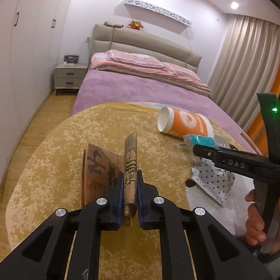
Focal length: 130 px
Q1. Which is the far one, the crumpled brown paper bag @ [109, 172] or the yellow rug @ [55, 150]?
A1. That's the yellow rug.

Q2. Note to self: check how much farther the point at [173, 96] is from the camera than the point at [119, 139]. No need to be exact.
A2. Looks like 920 millimetres.

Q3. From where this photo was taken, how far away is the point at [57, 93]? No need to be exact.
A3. That's 1649 millimetres.

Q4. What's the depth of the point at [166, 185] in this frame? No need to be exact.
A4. Estimated at 181 millimetres.

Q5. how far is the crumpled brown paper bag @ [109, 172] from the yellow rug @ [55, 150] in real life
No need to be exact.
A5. Approximately 97 millimetres.

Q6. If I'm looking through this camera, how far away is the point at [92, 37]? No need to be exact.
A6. 1410 millimetres or so.

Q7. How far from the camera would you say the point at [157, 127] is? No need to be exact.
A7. Estimated at 277 millimetres.

